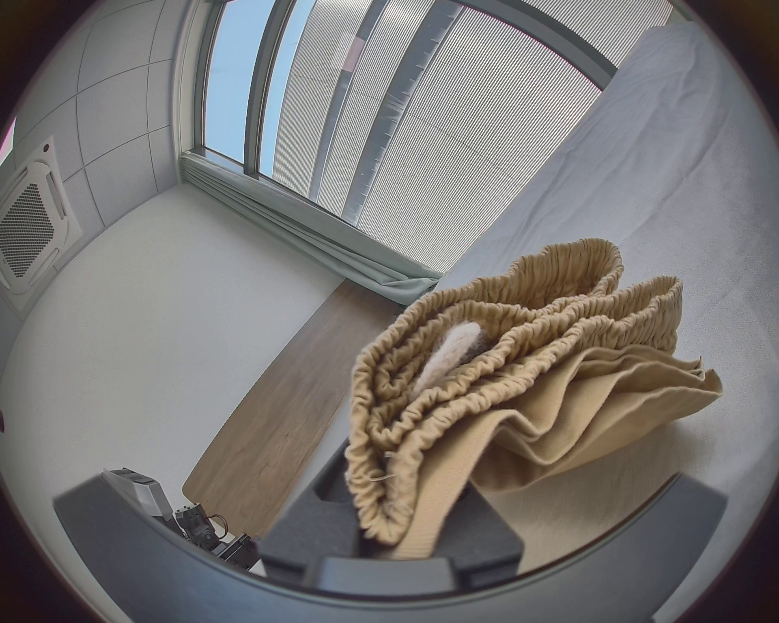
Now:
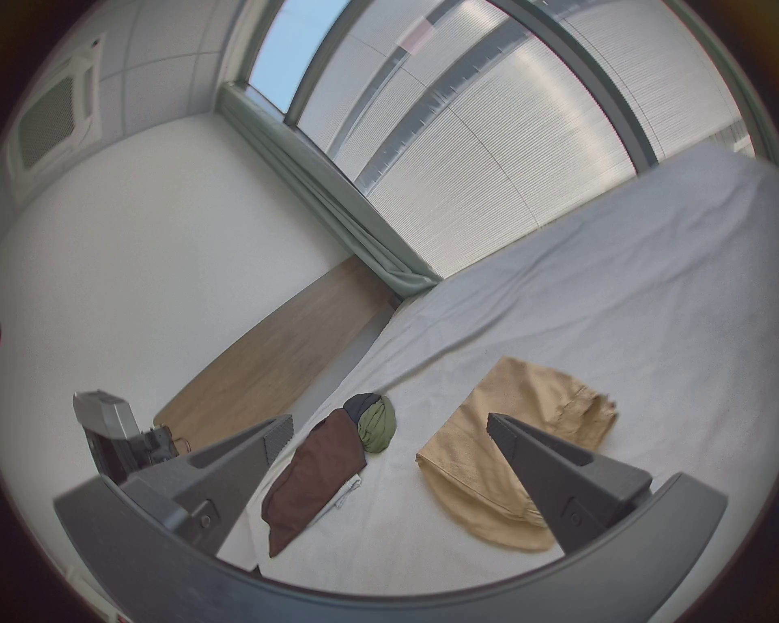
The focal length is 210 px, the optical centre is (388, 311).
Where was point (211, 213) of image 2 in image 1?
[199, 278]
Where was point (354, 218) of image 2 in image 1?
[335, 242]
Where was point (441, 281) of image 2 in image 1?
[441, 277]
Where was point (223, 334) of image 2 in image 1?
[231, 391]
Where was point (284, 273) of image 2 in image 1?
[279, 317]
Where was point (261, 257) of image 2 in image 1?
[254, 307]
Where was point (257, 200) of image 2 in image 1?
[239, 254]
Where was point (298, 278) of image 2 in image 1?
[295, 318]
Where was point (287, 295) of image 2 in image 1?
[287, 337]
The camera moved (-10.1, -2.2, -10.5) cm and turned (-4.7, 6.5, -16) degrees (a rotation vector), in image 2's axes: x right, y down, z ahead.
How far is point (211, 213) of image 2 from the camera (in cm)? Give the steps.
In image 1: (199, 278)
Lens distortion: too large to triangulate
Depth ≈ 93.8 cm
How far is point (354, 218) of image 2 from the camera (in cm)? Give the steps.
In image 1: (335, 242)
Lens distortion: small
Corrected for the turn = (335, 242) rotated by (4.7, -6.5, 16) degrees = (332, 204)
Disparity in x = 332 - 354 = -22 px
Pixels from centre = 332 - 388 = -56 px
Depth = (focal length · move right - pixels from centre · move ahead) / disparity = (210 · (-10.1) - (-56) · (-10.5)) / (-22) = (-2121 - 588) / (-22) = -2709 / (-22) = 123.1 cm
